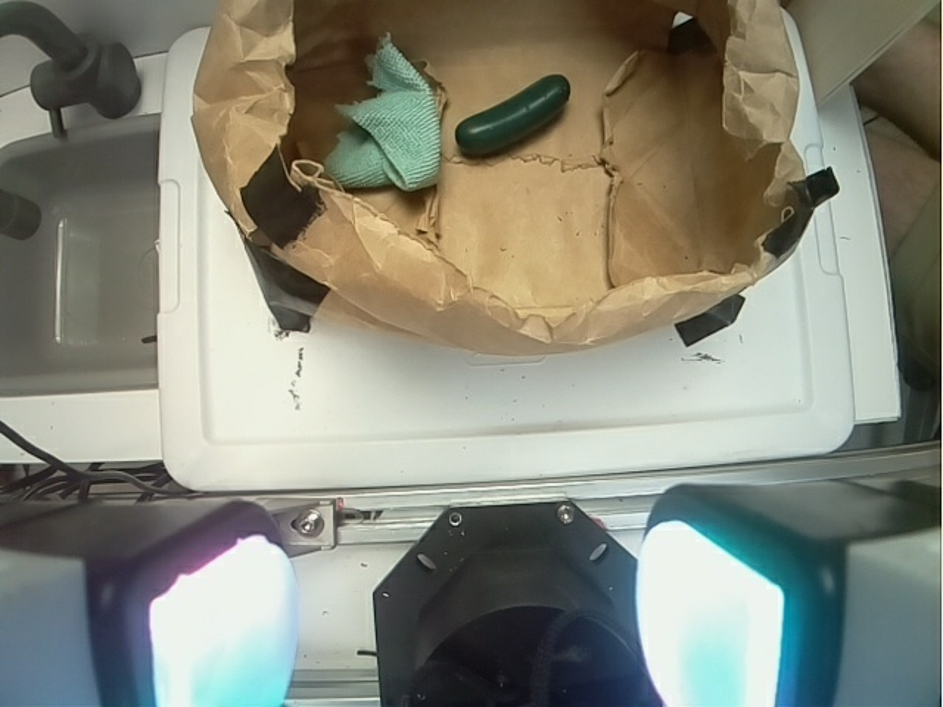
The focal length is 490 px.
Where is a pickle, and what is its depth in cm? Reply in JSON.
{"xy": [513, 115], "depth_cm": 27.0}
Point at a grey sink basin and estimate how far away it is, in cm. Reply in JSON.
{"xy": [72, 280], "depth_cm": 30.1}
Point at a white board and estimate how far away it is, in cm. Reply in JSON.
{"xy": [516, 398], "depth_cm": 28.1}
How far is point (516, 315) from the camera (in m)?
0.16
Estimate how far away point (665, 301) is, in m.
0.16
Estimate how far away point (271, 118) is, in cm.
18.0
